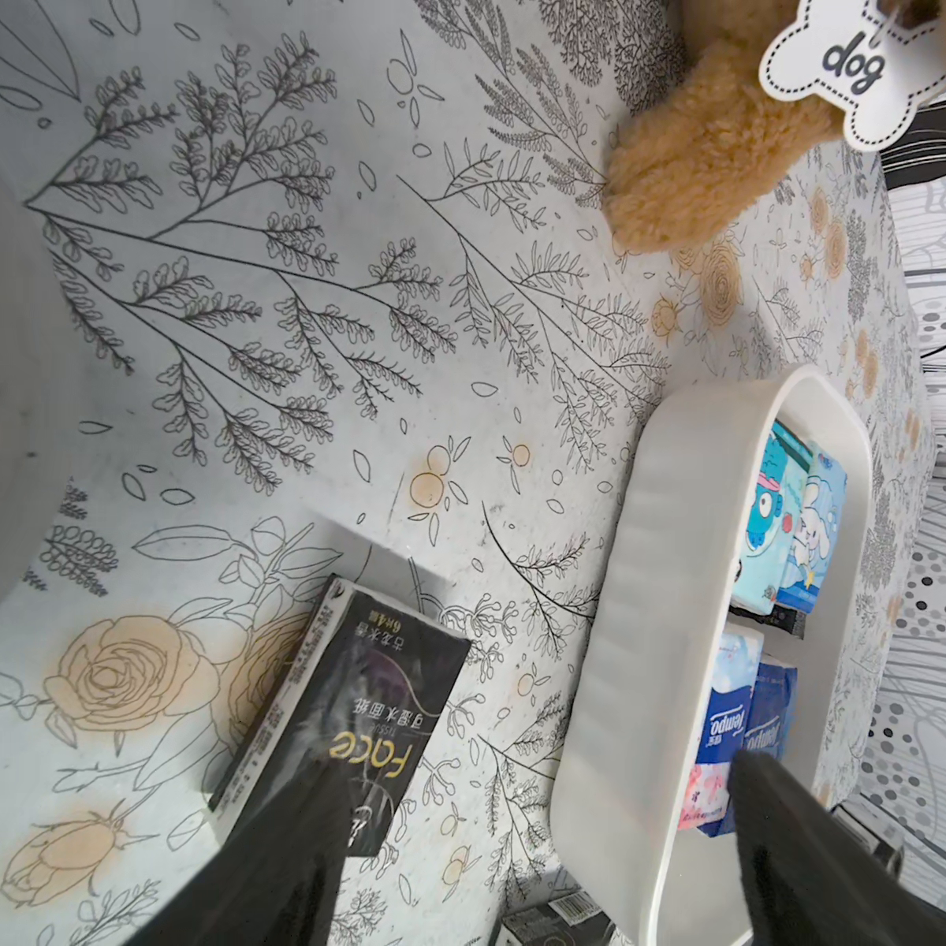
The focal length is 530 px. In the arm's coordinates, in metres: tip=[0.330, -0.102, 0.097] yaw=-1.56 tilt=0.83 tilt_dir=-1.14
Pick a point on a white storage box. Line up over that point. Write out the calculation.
White storage box: at (659, 875)
Going straight down, the gripper lands at: (357, 652)
Error right in the picture ≈ 0.086 m
Error up in the picture ≈ -0.095 m
Picture right, in the arm's axes = (cos(yaw), sin(yaw)) = (cos(-1.56), sin(-1.56)) = (0.011, -1.000)
Picture up, in the arm's axes = (-sin(yaw), cos(yaw)) = (1.000, 0.011)
Move = error right × picture right + error up × picture up = 0.086 × (0.011, -1.000) + (-0.095) × (1.000, 0.011) = (-0.094, -0.087) m
Target = tip + move = (0.330, -0.102) + (-0.094, -0.087) = (0.236, -0.189) m
Length of the move = √((-0.094)² + (-0.087)²) = 0.128 m
Lined up before moving (within 0.02 m)? 0.128 ≥ 0.02, so no
